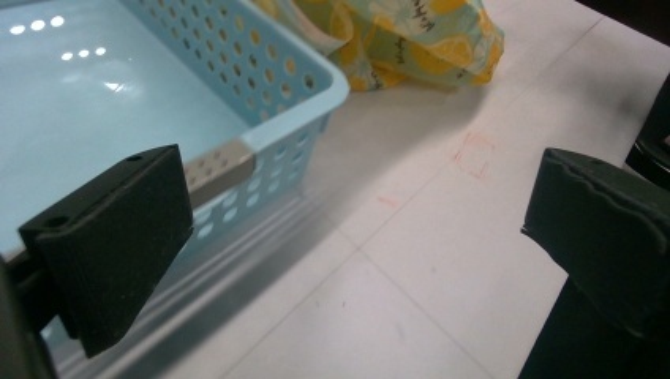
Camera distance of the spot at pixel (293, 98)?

Around 0.193 metres.

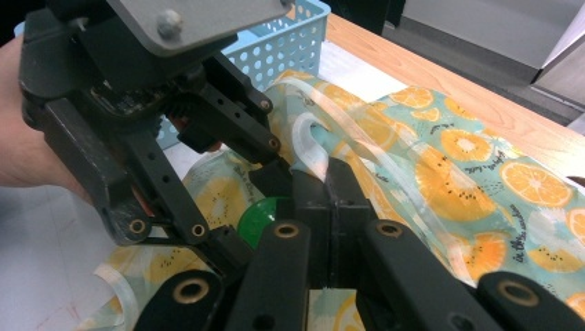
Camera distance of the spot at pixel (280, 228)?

Around 0.091 metres.

